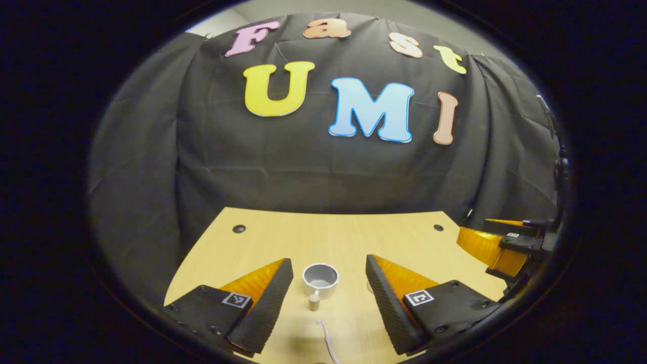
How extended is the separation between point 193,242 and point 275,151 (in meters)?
1.11

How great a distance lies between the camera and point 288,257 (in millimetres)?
478

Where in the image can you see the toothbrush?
[326, 338]

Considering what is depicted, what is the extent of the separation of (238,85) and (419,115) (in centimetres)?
90.0

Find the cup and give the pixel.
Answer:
(320,280)

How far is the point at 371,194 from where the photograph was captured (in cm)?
79.0

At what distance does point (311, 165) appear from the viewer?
72.8 centimetres

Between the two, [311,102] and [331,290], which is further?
[311,102]

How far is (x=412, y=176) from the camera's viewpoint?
0.76m

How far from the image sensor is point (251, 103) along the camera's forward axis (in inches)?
23.29

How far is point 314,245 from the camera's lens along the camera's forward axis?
0.54 m

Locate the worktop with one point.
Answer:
(334, 232)

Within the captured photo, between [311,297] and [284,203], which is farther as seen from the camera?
[284,203]

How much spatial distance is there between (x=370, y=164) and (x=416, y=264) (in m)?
0.54

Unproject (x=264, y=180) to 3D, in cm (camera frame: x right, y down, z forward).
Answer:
(-29.4, -2.0, 75.1)

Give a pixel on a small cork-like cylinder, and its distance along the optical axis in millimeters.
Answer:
(314,301), 248 millimeters

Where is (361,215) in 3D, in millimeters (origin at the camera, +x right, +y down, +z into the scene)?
(179, 171, 730)

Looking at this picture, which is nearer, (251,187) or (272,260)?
(272,260)

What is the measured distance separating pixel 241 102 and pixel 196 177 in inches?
21.59

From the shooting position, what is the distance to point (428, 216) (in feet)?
2.34

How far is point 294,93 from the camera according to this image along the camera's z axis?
1.919 ft
